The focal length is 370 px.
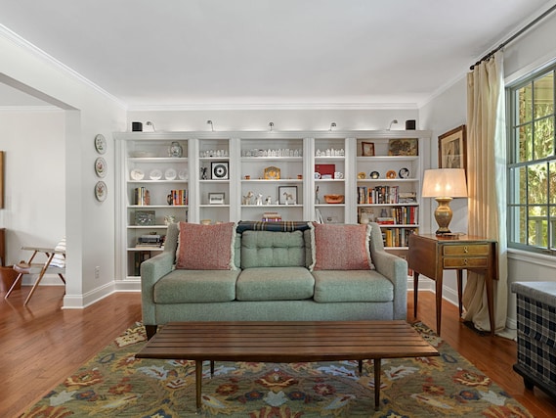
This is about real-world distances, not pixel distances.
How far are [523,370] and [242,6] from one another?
9.72 ft

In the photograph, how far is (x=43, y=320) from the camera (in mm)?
3654

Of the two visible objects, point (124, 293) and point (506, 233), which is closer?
point (506, 233)

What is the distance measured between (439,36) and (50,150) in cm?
511

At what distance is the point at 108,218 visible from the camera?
4.77m

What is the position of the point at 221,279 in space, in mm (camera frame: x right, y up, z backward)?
(-458, -568, -3016)

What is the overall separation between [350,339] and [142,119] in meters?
4.45

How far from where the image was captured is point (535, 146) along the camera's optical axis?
2987 mm

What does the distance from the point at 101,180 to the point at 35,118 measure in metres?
1.74

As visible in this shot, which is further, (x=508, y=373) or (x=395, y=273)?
(x=395, y=273)

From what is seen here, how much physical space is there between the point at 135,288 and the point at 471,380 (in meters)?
4.05

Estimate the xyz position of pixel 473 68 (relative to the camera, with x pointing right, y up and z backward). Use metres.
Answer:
(1.85, 1.34, -3.52)

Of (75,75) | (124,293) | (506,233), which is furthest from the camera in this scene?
(124,293)

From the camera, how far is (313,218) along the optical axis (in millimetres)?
4926

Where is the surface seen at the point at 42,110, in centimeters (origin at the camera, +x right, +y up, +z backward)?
(-332, 139, -528)

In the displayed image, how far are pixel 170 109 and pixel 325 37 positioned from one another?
2825 mm

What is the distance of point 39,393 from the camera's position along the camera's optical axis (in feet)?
7.26

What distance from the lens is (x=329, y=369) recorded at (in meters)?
2.47

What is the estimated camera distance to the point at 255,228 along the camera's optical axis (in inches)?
145

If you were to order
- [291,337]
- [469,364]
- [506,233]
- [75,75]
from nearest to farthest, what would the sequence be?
[291,337] < [469,364] < [506,233] < [75,75]

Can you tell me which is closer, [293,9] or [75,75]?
[293,9]

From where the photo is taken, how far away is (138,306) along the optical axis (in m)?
4.14

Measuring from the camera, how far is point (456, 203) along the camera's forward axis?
4103 mm
